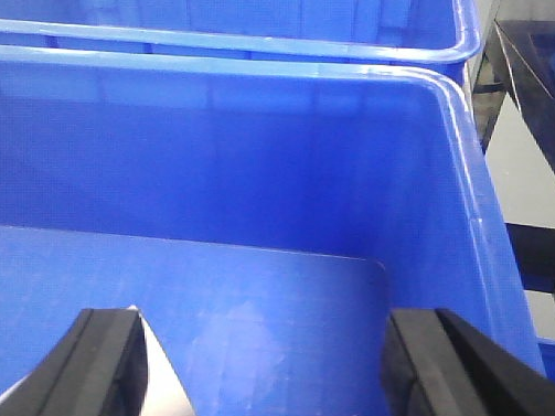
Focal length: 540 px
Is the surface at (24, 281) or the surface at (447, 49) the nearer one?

The surface at (447, 49).

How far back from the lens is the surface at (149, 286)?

39.7 cm.

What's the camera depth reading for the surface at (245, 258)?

41.5 cm.

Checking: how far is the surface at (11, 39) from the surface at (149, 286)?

19.6 cm.

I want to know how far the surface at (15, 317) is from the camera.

37.9 cm.

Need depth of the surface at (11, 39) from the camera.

36.8 cm.

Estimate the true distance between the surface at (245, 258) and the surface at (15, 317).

16.7 cm.

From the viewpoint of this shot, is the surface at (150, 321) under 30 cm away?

No.

